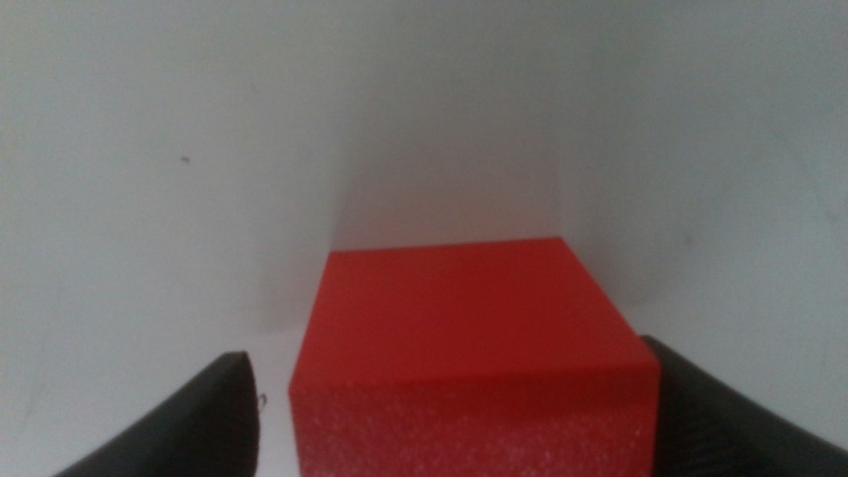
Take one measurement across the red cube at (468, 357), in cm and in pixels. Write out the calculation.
Real size ≈ 5.5 cm
Edges: (298, 357), (653, 357)
Apparent size = 653 − 298 = 355 px
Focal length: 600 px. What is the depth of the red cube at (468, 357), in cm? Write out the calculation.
Distance from the camera = focal length × real size ÷ apparent size = 600 × 5.5 ÷ 355 = 9.3 cm
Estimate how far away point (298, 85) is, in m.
0.122
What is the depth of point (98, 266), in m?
0.126
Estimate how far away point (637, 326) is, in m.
0.140
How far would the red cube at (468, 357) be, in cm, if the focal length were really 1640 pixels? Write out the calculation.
Distance from the camera = focal length × real size ÷ apparent size = 1640 × 5.5 ÷ 355 = 25.4 cm
